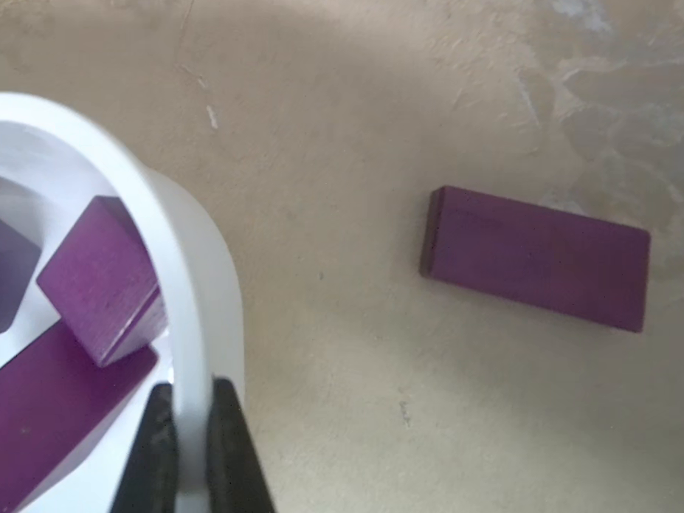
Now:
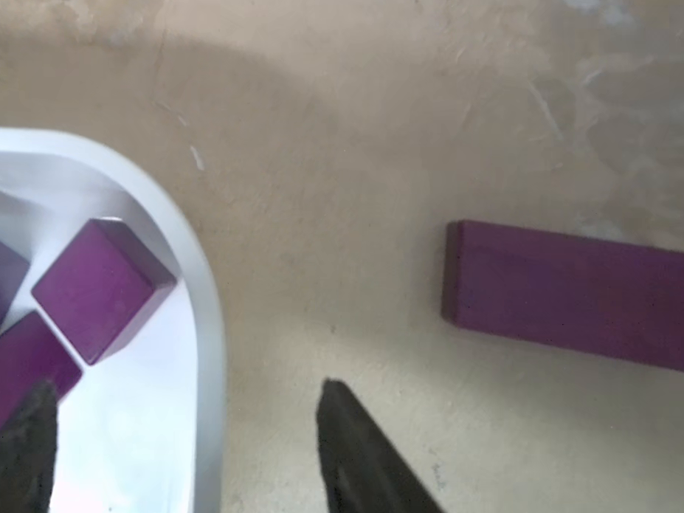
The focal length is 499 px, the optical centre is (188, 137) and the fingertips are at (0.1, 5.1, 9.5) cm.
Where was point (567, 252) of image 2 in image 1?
[534, 220]
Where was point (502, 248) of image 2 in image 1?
[478, 212]
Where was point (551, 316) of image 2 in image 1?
[515, 273]
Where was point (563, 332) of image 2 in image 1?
[524, 288]
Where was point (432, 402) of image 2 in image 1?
[404, 347]
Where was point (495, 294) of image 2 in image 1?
[468, 252]
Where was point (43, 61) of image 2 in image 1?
[79, 20]
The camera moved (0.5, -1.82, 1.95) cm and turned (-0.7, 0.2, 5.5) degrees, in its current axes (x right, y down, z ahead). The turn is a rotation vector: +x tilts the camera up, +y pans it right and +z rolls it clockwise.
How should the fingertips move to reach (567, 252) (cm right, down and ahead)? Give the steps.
Match in image 1: (534, 220)
Lens distortion: small
With the camera's turn undone = (534, 220) rotated by (0.7, -0.2, -5.5) degrees = (537, 180)
Disparity in y = 180 − 252 = -72 px
Pixels from centre = 180 − 137 = 43 px
Depth = (focal length × move down − pixels from centre × move ahead) / disparity = (499 × (-1.82) − 43 × 1.95) / (-72) = (-908.18 − 83.85) / (-72) = -992.03 / (-72) = 13.8 cm
Right of the camera ≈ 10.5 cm
Down from the camera ≈ 3.0 cm
From the fingertips = (right, down, depth) − fingertips = (10.5, 3.0, 13.8) − (0.1, 5.1, 9.5) = (10.4, -2.1, 4.3) cm
Between the fingers? no
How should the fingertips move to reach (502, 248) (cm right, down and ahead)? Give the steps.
Match in image 1: (478, 212)
Lens distortion: small
With the camera's turn undone = (478, 212) rotated by (0.7, -0.2, -5.5) degrees = (481, 178)
Disparity in y = 178 − 248 = -70 px
Pixels from centre = 178 − 137 = 41 px
Depth = (focal length × move down − pixels from centre × move ahead) / disparity = (499 × (-1.82) − 41 × 1.95) / (-70) = (-908.18 − 79.95) / (-70) = -988.13 / (-70) = 14.1 cm
Right of the camera ≈ 8.9 cm
Down from the camera ≈ 2.9 cm
From the fingertips = (right, down, depth) − fingertips = (8.9, 2.9, 14.1) − (0.1, 5.1, 9.5) = (8.8, -2.2, 4.6) cm
Between the fingers? no
